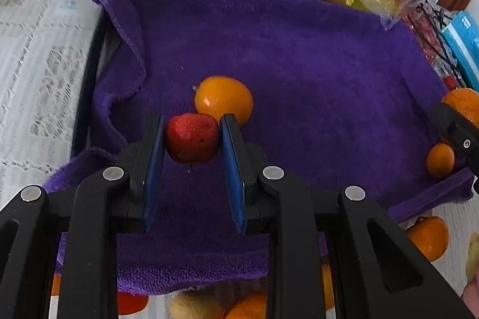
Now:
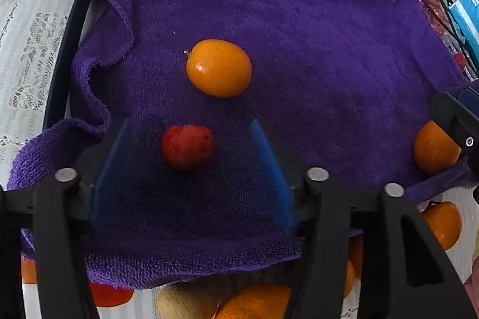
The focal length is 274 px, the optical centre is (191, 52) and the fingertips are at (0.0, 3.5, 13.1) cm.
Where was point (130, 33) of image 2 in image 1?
[142, 68]
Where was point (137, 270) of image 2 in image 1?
[157, 277]
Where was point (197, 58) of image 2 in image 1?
[204, 93]
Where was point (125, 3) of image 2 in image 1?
[138, 40]
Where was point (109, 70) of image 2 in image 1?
[125, 103]
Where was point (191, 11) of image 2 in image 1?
[197, 46]
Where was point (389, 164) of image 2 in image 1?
[379, 184]
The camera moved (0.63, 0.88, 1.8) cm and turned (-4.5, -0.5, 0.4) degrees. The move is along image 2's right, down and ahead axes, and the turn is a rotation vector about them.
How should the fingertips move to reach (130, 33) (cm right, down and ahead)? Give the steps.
Match in image 1: (142, 68)
Lens distortion: small
Corrected for the turn = (142, 68) rotated by (4.5, 0.5, -0.4) degrees = (145, 47)
Disparity in x = 145 − 130 = 15 px
Pixels from centre = 145 − 191 = -46 px
Depth = (focal length × move right − pixels from centre × move ahead) ÷ disparity = (274 × 0.63 − (-46) × 1.8) ÷ 15 = (172.62 − (-82.8)) ÷ 15 = 255.42 ÷ 15 = 17.0 cm
Right of the camera = (x − centre x) × depth ÷ focal length = (130 − 191) × 17.0 ÷ 274 = -3.8 cm
Down from the camera = (y − centre y) × depth ÷ focal length = (33 − 52) × 17.0 ÷ 274 = -1.2 cm
From the fingertips = (right, down, depth) − fingertips = (-3.8, -1.2, 17.0) − (0.0, 3.5, 13.1) = (-3.8, -4.7, 3.9) cm
If I closed now, would that point be between the fingertips? no
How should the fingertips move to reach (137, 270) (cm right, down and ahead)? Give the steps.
Match in image 1: (157, 277)
Lens distortion: too large to triangulate
Estimated depth ≈ 7.0 cm
Right of the camera ≈ -1.9 cm
Down from the camera ≈ 7.5 cm
From the fingertips = (right, down, depth) − fingertips = (-1.9, 7.5, 7.0) − (0.0, 3.5, 13.1) = (-1.9, 4.0, -6.1) cm
If I closed now, would that point be between the fingertips? no
